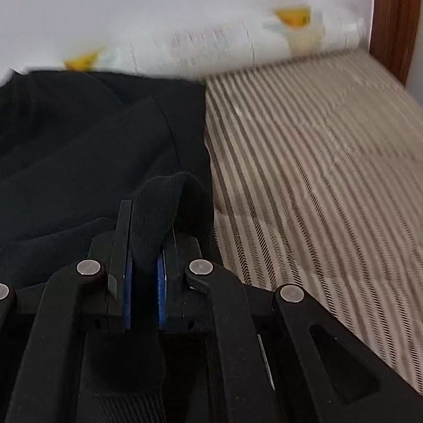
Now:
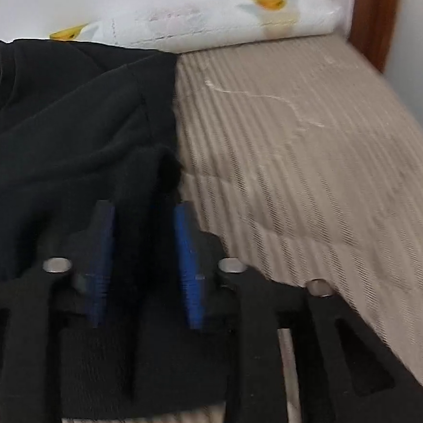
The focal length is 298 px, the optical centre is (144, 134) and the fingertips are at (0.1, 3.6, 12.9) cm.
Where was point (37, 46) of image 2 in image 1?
[53, 77]
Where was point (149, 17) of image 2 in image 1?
[170, 41]
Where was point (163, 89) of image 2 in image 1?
[193, 125]
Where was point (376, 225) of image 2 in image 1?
[413, 256]
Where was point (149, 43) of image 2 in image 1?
[171, 69]
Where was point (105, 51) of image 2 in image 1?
[127, 82]
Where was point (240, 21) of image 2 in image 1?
[265, 41]
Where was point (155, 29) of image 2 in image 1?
[177, 53]
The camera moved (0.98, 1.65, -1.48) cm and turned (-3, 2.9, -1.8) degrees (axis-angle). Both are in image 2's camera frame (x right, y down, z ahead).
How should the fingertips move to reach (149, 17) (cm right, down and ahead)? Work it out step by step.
Match in image 1: (170, 41)
Lens distortion: small
With the camera's turn undone = (170, 41) rotated by (3, -2.9, 1.8) degrees = (158, 25)
Disparity in x = 158 - 149 = 9 px, too small to triangulate
Depth by eye ≈ 31.6 cm
Right of the camera ≈ 0.6 cm
Down from the camera ≈ -13.1 cm
From the fingertips = (right, down, depth) - fingertips = (0.6, -13.1, 31.6) - (0.1, 3.6, 12.9) = (0.5, -16.7, 18.7) cm
Between the fingers? no
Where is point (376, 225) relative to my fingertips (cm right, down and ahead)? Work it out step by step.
Match in image 1: (413, 256)
Lens distortion: too large to triangulate
Depth by eye ≈ 14.7 cm
Right of the camera ≈ 15.5 cm
Down from the camera ≈ 6.1 cm
From the fingertips = (right, down, depth) - fingertips = (15.5, 6.1, 14.7) - (0.1, 3.6, 12.9) = (15.4, 2.5, 1.8) cm
Between the fingers? no
